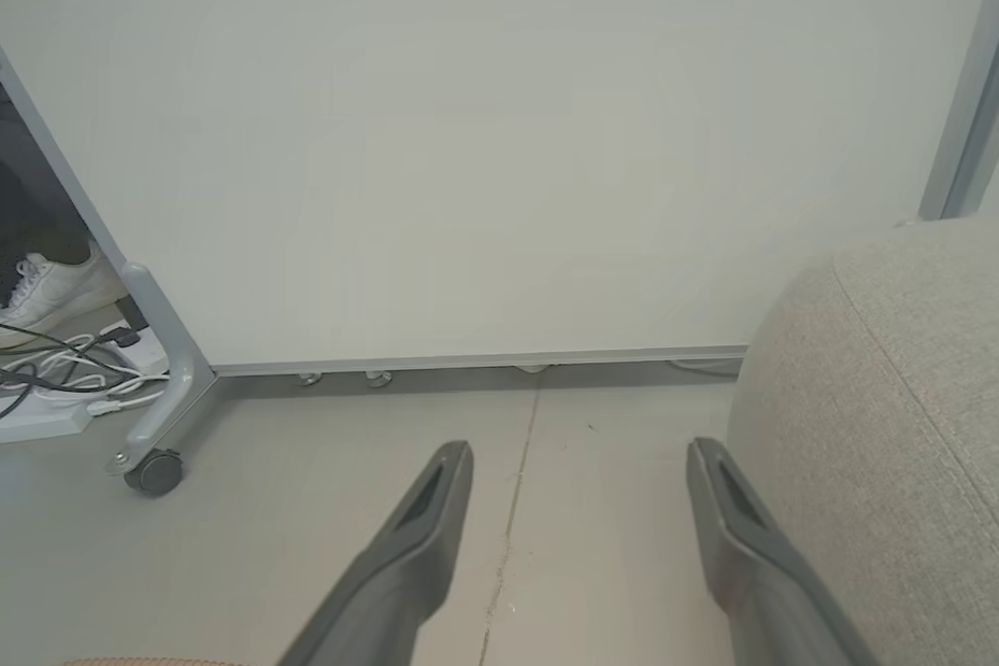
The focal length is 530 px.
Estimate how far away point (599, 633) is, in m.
0.46
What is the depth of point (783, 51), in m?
0.47
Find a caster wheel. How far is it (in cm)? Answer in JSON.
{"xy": [153, 475], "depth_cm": 62.6}
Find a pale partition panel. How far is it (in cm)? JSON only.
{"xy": [475, 173], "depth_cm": 55.2}
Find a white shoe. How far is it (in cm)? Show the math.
Location: (46, 292)
Edges: (24, 259), (56, 327)
Size in pixels = √((56 - 24)² + (327 - 259)²) = 75 px
Physical size ≈ 13.9 cm
Depth = focal length · physical size / size in pixels = 530 · 13.9 / 75 = 98.2 cm
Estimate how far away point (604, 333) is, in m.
0.67
